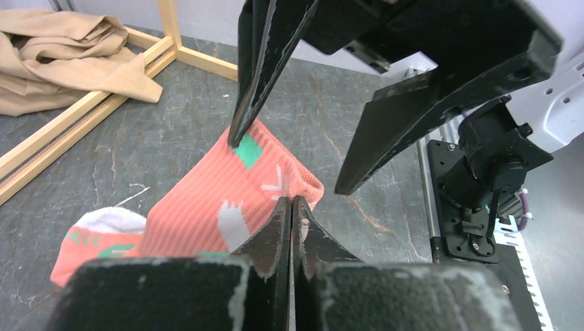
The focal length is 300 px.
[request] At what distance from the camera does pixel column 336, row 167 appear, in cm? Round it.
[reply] 44cm.
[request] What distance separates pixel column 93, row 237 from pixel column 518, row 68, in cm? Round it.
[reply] 36cm.
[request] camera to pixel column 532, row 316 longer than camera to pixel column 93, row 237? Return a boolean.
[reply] True
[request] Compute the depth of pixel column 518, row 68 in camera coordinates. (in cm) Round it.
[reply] 13cm.
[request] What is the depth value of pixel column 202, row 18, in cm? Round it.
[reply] 60cm.
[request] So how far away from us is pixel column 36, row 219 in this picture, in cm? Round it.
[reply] 33cm.
